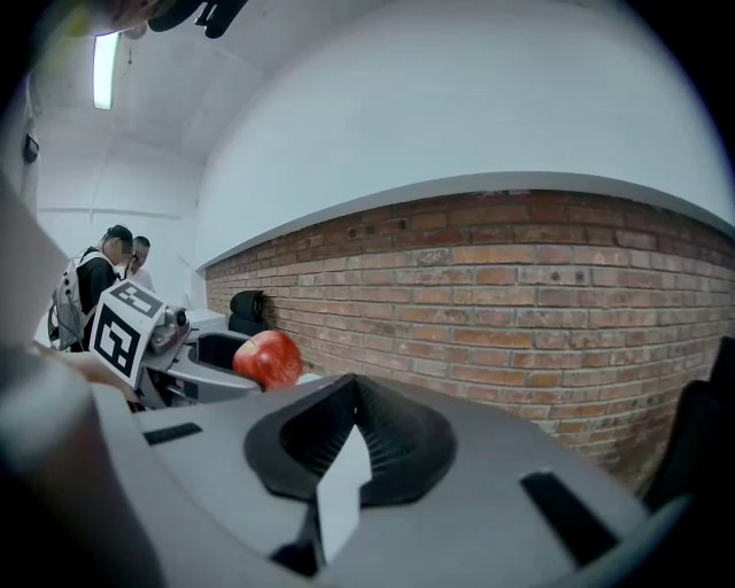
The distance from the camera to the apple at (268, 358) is 16 cm.
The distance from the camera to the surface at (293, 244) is 80 cm.
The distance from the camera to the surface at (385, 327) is 58 cm.
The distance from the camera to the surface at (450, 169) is 33 cm.
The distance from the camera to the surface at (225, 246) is 96 cm.
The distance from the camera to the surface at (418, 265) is 52 cm.
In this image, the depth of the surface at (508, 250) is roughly 39 cm.
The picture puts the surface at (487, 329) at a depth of 43 cm.
